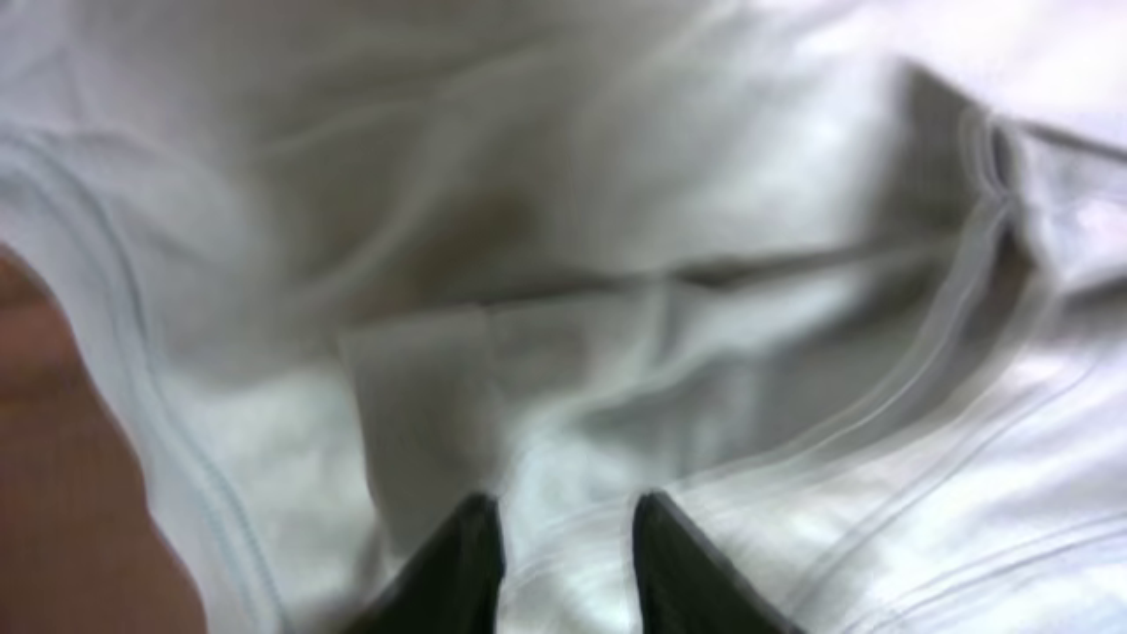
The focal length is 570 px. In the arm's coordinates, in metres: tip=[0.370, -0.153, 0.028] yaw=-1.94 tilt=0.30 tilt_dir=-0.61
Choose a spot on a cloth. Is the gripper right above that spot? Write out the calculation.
Cloth: pixel (560, 254)
Where the gripper would land: (552, 444)
Offset right in the picture: about 0.002 m
Offset up in the picture: about 0.043 m
Picture right, in the arm's axes = (cos(yaw), sin(yaw)) = (cos(-1.94), sin(-1.94)) = (-0.361, -0.933)
Picture up, in the arm's axes = (-sin(yaw), cos(yaw)) = (0.933, -0.361)
Move = offset right * picture right + offset up * picture up = 0.002 * (-0.361, -0.933) + 0.043 * (0.933, -0.361) = (0.039, -0.017) m
New position = tip + move = (0.370, -0.153) + (0.039, -0.017) = (0.409, -0.170) m
Length of the move = sqrt(0.039^2 + (-0.017)^2) = 0.043 m
Lined up (within 0.02 m)? 0.043 >= 0.02, so no
